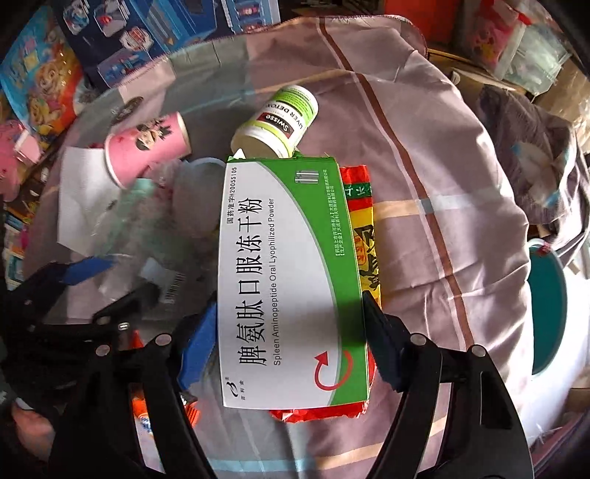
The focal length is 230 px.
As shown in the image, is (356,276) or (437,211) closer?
(356,276)

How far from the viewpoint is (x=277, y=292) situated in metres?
0.10

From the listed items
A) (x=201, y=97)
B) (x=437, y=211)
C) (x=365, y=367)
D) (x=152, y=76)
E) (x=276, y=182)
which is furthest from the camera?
(x=152, y=76)

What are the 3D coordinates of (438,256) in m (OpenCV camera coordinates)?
(0.125, 0.016, 0.163)

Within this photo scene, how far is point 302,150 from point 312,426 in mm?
249

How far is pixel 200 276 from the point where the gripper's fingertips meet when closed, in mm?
84

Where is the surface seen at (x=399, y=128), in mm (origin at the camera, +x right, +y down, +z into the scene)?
(121, -122, 212)

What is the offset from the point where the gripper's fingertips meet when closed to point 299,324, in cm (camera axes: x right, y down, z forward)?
(0.3, 0.3, -3.0)

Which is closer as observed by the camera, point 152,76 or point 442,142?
point 442,142

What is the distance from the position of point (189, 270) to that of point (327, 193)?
4.58 inches

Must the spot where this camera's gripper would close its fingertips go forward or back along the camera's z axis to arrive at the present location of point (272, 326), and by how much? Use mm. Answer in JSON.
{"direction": "back", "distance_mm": 31}

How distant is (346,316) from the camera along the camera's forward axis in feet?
0.33

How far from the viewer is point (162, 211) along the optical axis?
0.17 m

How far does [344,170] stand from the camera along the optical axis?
0.19 meters

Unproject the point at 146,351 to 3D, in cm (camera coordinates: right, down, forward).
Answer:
(-5.4, 4.2, 6.4)

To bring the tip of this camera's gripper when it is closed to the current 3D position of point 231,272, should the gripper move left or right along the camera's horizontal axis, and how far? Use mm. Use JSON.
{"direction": "left", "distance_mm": 31}

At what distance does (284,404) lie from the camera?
3.29 inches

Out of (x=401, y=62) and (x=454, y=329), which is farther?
(x=401, y=62)

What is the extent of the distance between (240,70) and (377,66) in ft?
0.69

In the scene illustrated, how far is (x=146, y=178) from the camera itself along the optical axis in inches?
7.08

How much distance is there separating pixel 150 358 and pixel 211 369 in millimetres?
111

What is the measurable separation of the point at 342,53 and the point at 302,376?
39.8 cm

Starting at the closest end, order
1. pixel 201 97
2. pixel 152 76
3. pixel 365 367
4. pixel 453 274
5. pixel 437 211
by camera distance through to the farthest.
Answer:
1. pixel 365 367
2. pixel 453 274
3. pixel 437 211
4. pixel 201 97
5. pixel 152 76

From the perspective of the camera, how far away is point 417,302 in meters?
0.15

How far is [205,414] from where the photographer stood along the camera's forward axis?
0.450ft

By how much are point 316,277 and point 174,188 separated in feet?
0.47

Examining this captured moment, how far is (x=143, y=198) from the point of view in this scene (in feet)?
0.56
